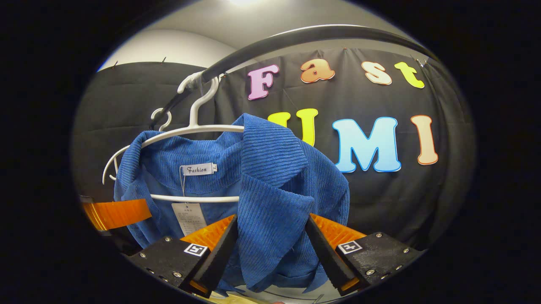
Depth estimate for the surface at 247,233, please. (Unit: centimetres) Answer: ~12.1 centimetres
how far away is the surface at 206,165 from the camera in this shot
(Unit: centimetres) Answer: ~17.1 centimetres
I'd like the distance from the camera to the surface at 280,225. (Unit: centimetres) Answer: ~13.2 centimetres
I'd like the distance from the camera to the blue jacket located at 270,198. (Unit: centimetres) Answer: ~13.6 centimetres
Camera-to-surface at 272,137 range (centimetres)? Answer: ~16.7 centimetres
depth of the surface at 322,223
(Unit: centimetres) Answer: ~11.5 centimetres
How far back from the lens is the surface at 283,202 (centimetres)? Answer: ~13.5 centimetres
